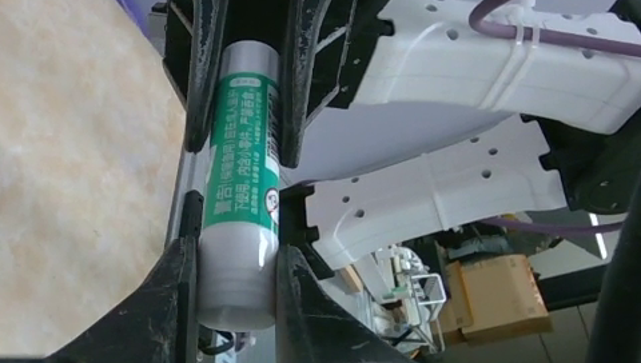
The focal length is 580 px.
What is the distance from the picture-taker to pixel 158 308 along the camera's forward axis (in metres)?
0.10

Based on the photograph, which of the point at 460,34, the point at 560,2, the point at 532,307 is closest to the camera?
the point at 460,34

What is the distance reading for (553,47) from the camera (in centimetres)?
36.9

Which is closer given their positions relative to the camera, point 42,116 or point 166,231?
point 42,116

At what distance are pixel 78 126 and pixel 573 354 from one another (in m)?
4.75

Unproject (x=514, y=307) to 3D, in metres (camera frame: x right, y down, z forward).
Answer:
(1.309, 0.868, 4.175)

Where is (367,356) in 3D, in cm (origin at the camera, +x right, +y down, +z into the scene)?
(0.6, 2.4, 7.9)

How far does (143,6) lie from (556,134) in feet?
1.58

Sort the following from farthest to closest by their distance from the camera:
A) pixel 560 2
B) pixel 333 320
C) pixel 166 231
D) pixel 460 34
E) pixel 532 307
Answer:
1. pixel 532 307
2. pixel 560 2
3. pixel 166 231
4. pixel 460 34
5. pixel 333 320

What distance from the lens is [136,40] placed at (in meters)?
0.63

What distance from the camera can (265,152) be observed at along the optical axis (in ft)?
0.49

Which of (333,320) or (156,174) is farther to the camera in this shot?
(156,174)

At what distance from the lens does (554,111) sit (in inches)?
15.67

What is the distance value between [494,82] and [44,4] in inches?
15.29

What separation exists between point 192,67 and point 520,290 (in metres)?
4.40

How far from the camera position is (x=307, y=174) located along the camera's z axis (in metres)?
0.91

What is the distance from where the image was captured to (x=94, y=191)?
1.564 ft

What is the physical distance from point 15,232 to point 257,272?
1.055ft

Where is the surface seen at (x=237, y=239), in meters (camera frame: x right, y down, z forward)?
(-0.020, 0.013, 0.132)

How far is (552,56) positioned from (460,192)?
5.53 inches

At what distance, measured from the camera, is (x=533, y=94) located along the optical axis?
384mm

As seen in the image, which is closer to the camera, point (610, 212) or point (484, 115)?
point (610, 212)

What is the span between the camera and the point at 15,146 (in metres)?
0.41
